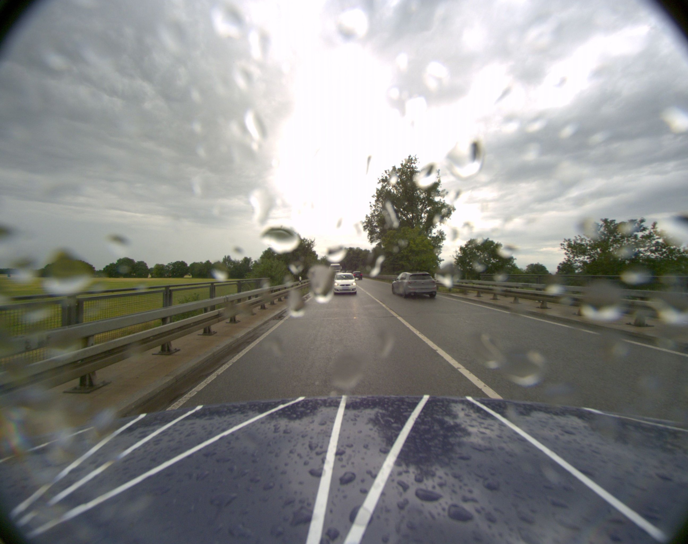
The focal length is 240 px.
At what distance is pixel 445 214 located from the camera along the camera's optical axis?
5094 centimetres

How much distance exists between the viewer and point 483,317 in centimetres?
854

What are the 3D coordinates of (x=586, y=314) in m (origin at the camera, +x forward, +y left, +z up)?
(6.52, -6.51, -1.07)

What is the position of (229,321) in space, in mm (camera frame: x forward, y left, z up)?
(6235, 2996, -1198)

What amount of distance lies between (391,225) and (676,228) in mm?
43723

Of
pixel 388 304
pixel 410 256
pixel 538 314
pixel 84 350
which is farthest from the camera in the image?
pixel 410 256

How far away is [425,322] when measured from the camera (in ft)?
26.4

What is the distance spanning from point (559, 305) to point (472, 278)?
181 ft

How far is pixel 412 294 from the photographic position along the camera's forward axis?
11583mm

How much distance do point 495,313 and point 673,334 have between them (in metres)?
4.09

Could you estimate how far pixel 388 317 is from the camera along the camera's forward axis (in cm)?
900

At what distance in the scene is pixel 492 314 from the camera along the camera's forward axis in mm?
8878

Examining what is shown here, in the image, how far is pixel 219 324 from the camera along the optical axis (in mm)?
5917

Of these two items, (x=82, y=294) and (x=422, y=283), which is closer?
(x=422, y=283)

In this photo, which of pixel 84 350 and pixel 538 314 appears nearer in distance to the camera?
pixel 84 350

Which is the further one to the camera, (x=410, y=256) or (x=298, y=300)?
(x=410, y=256)

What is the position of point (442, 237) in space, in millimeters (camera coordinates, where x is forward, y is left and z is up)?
(55421, -22269, 8410)

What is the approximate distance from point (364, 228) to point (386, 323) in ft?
182

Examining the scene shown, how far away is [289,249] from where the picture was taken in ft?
129

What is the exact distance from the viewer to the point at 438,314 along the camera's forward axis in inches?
363

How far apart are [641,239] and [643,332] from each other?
28.6m

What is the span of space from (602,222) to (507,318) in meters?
29.9

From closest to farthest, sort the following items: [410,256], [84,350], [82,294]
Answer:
[84,350], [410,256], [82,294]
